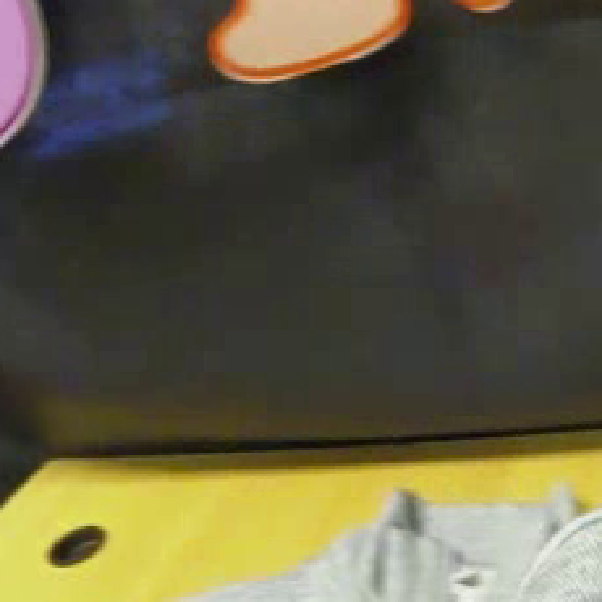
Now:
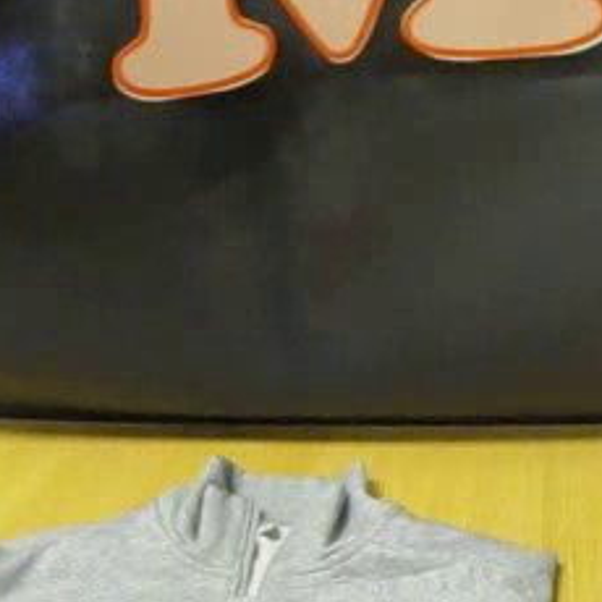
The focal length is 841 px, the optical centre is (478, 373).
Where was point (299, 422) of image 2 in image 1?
[488, 436]
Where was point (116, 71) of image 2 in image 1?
[218, 53]
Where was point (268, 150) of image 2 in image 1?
[411, 126]
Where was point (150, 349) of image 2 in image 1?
[310, 368]
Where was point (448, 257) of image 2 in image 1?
out of view
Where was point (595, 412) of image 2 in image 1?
out of view
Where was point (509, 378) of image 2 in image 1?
out of view
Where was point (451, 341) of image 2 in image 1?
out of view
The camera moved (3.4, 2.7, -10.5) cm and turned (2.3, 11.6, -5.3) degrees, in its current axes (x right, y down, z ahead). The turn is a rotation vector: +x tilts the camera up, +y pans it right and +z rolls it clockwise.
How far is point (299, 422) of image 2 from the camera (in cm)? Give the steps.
Match in image 1: (488, 436)
Lens distortion: too large to triangulate
Depth ≈ 72.9 cm
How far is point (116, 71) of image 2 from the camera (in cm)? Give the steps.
Match in image 1: (218, 53)
Lens distortion: too large to triangulate
Depth ≈ 56.1 cm
